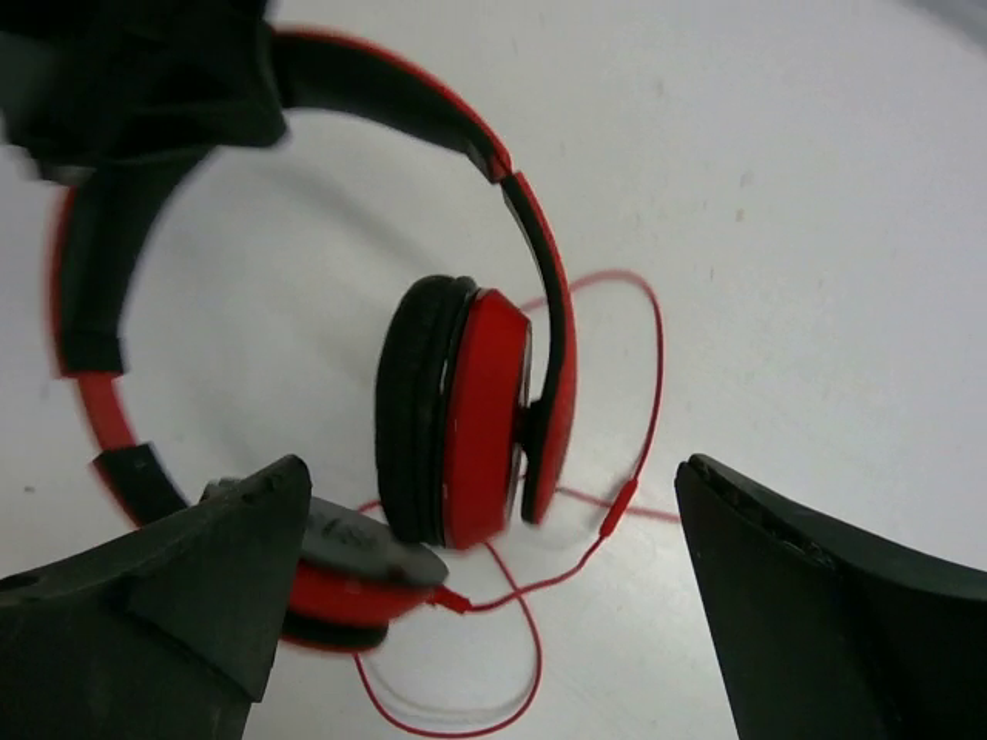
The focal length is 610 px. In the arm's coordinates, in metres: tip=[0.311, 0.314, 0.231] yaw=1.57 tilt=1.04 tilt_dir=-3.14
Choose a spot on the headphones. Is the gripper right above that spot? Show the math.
Headphones: pixel (457, 423)
Going straight down, the gripper lands at: (496, 474)
Error right in the picture ≈ -0.011 m
Error up in the picture ≈ 0.015 m
Picture right, in the arm's axes = (cos(yaw), sin(yaw)) = (cos(1.57), sin(1.57)) = (0.001, 1.000)
Picture up, in the arm's axes = (-sin(yaw), cos(yaw)) = (-1.000, 0.001)
Move = error right × picture right + error up × picture up = -0.011 × (0.001, 1.000) + 0.015 × (-1.000, 0.001) = (-0.015, -0.011) m
Target = tip + move = (0.311, 0.314) + (-0.015, -0.011) = (0.296, 0.303) m
Length of the move = √((-0.015)² + (-0.011)²) = 0.019 m
Lined up (within 0.02 m)? 0.019 < 0.02, so yes
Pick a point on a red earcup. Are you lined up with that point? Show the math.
Red earcup: pixel (488, 400)
Going straight down, the gripper lands at: (496, 474)
Error right in the picture ≈ -0.002 m
Error up in the picture ≈ 0.022 m
Picture right, in the arm's axes = (cos(yaw), sin(yaw)) = (cos(1.57), sin(1.57)) = (0.001, 1.000)
Picture up, in the arm's axes = (-sin(yaw), cos(yaw)) = (-1.000, 0.001)
Move = error right × picture right + error up × picture up = -0.002 × (0.001, 1.000) + 0.022 × (-1.000, 0.001) = (-0.022, -0.002) m
Target = tip + move = (0.311, 0.314) + (-0.022, -0.002) = (0.289, 0.312) m
Length of the move = √((-0.022)² + (-0.002)²) = 0.022 m
Lined up (within 0.02 m)? 0.022 ≥ 0.02, so no
